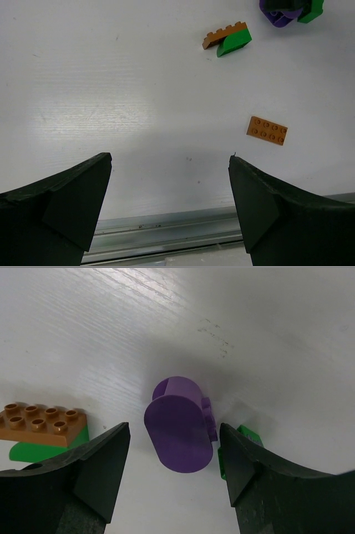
The metal rail seen at (166, 232) is located 0.244 m from the end effector's fingertips.
